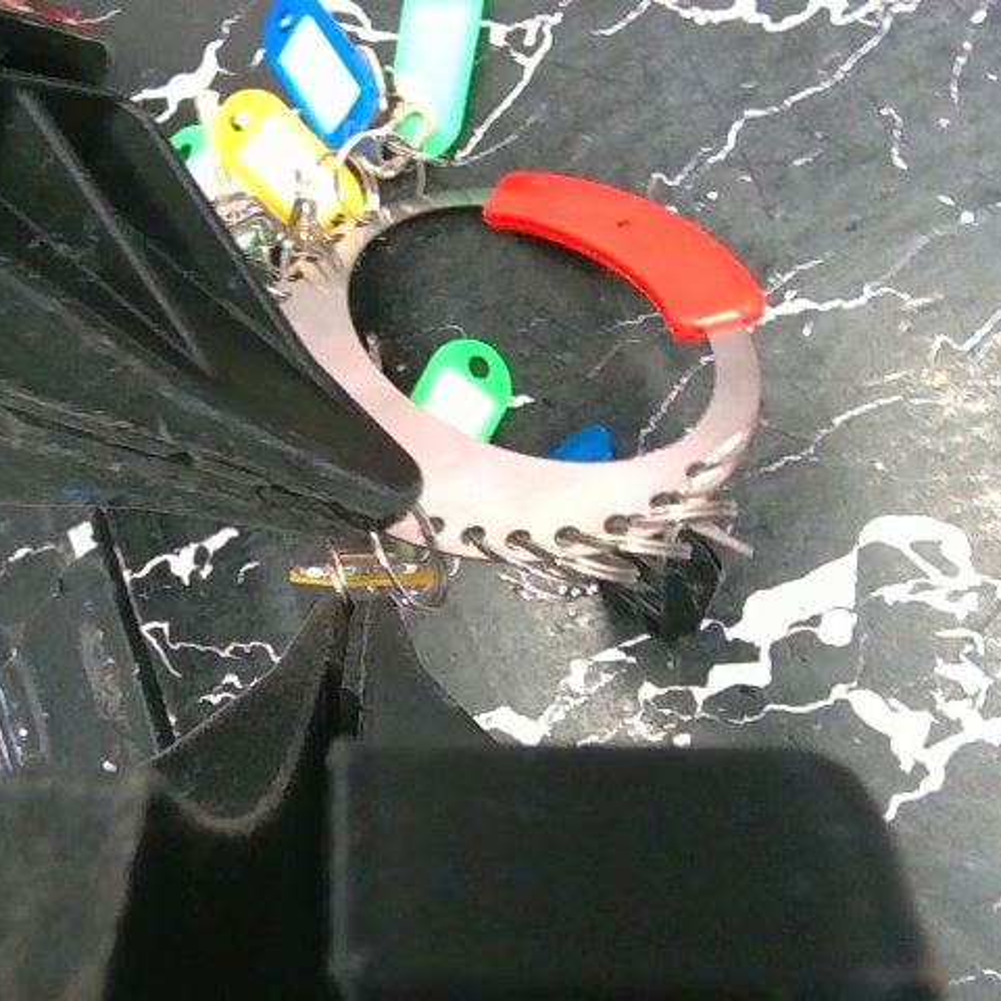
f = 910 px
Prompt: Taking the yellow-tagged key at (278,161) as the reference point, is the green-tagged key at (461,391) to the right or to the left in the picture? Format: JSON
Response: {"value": "right"}

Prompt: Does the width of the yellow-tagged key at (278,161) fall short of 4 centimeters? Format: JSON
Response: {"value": true}

